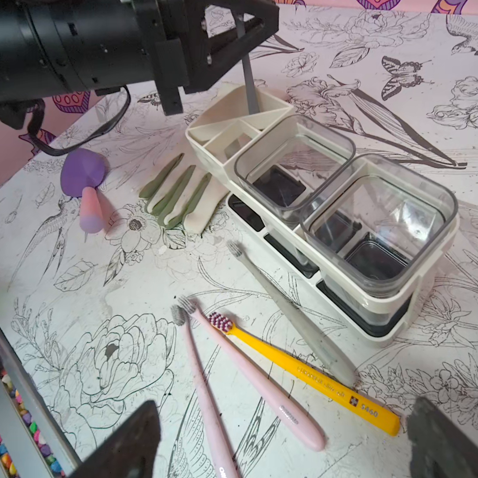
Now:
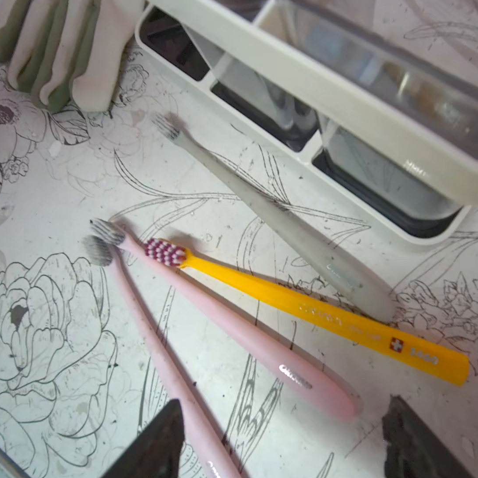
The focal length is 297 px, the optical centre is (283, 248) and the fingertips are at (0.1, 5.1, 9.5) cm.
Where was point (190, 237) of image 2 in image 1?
[236, 316]
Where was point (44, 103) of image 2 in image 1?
[165, 224]
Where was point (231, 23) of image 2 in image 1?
[274, 220]
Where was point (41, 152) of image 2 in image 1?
[153, 250]
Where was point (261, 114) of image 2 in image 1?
[290, 254]
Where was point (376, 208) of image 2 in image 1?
[350, 316]
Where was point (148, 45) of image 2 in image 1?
[231, 208]
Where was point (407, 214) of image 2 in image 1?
[366, 321]
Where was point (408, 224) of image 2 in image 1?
[368, 328]
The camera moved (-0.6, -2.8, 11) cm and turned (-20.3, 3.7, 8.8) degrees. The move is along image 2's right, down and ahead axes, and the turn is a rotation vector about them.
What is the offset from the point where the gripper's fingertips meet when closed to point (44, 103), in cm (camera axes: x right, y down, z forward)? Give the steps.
Match in image 1: (165, 224)
Lens distortion: small
Corrected for the turn = (165, 224) rotated by (20.3, -3.7, -8.8) degrees = (119, 131)
Disparity in x = 119 - 44 = 75 px
Pixels from centre = 119 - 283 = -164 px
Depth = (focal length * move right - pixels from centre * move ahead) / disparity = (297 * (-0.6) - (-164) * 11) / 75 = (-178.2 - (-1804)) / 75 = 1625.8 / 75 = 21.7 cm
Right of the camera: about -17.5 cm
Down from the camera: about -9.9 cm
Offset = (right, down, depth) - fingertips = (-17.5, -9.9, 21.7) - (0.1, 5.1, 9.5) = (-17.6, -15.0, 12.2) cm
Between the fingers? no
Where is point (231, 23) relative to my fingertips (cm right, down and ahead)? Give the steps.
Match in image 1: (274, 220)
Lens distortion: small, but non-square pixels can throw off triangulation
Depth by eye: about 8.3 cm
Right of the camera: about -1.5 cm
Down from the camera: about -5.9 cm
Offset = (right, down, depth) - fingertips = (-1.5, -5.9, 8.3) - (0.1, 5.1, 9.5) = (-1.6, -11.0, -1.2) cm
Between the fingers? no
